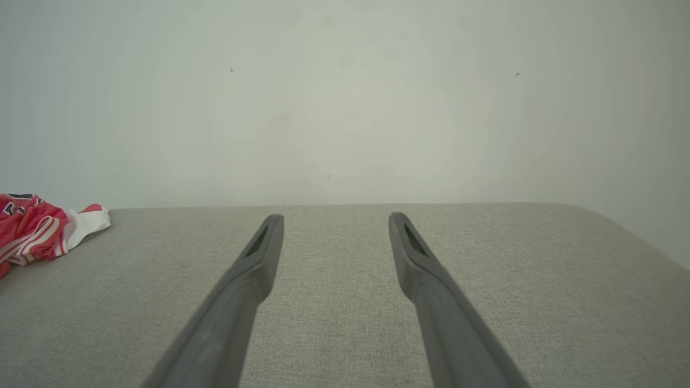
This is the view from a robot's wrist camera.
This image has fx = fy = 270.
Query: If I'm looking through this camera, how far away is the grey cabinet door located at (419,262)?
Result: I'd need a view that shows the grey cabinet door, and this one doesn't.
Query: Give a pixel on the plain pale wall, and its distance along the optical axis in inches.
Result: (345,97), 21.5 in
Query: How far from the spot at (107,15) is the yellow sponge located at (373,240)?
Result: This image doesn't seem to have a yellow sponge in it.
